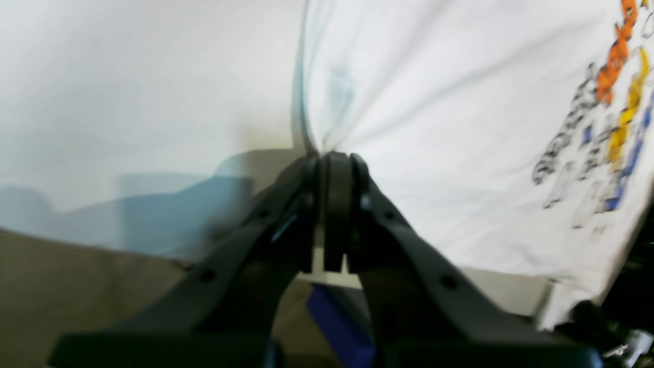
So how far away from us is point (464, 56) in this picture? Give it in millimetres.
151mm
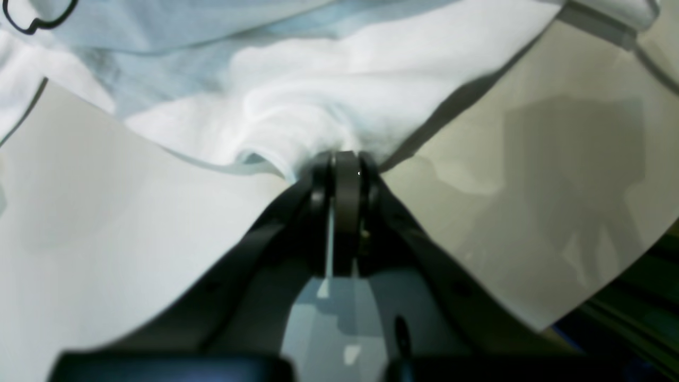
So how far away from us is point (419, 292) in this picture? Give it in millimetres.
66mm
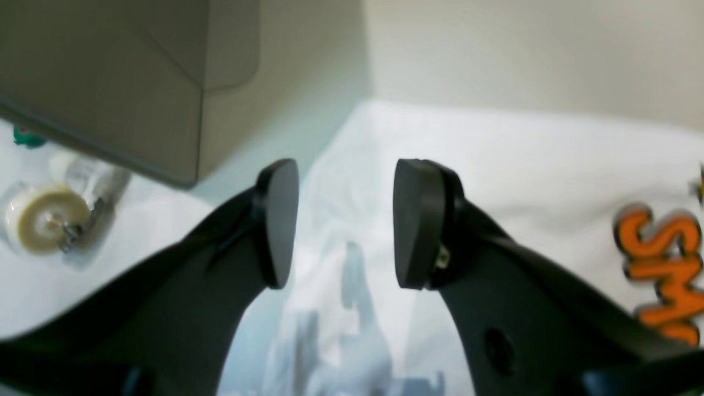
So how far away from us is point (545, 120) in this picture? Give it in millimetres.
258mm
